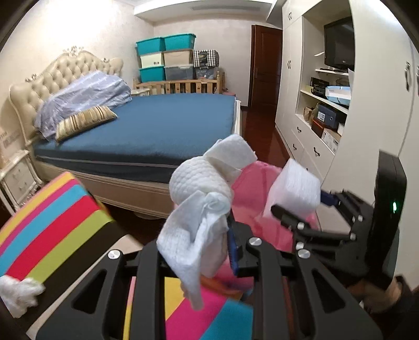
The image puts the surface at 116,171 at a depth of 0.76 metres.
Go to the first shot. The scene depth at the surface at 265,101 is 3.27 metres.
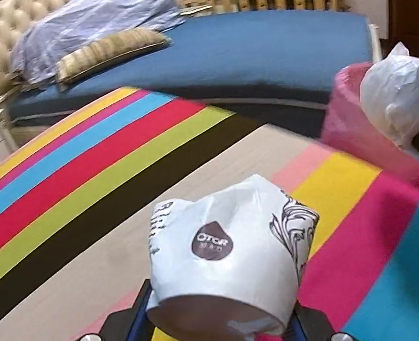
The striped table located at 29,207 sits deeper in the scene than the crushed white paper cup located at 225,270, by 0.19 metres.
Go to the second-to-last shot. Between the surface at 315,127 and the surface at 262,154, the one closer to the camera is the surface at 315,127.
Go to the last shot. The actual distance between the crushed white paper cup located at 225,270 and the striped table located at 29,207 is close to 0.28 metres.
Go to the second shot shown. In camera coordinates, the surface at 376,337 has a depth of 0.11 metres.
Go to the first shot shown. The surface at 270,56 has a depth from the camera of 2.62 metres.
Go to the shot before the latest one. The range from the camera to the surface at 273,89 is 3.04 metres.
